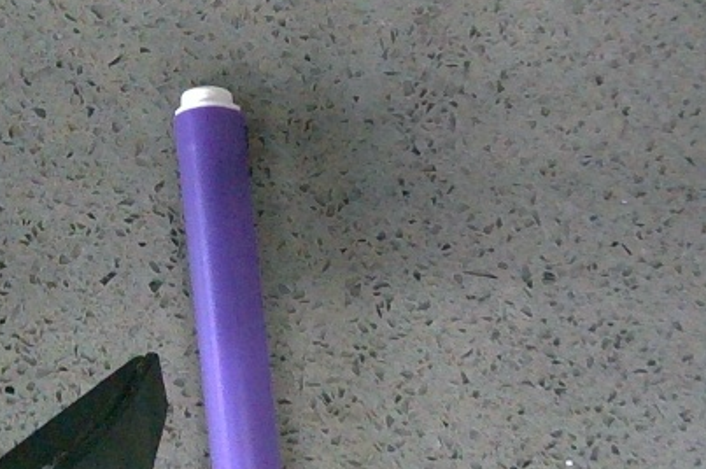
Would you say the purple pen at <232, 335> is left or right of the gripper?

left

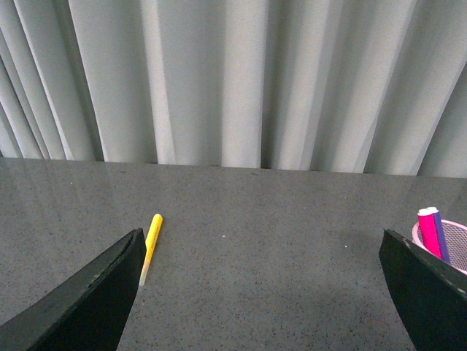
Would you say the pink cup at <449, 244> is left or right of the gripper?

right

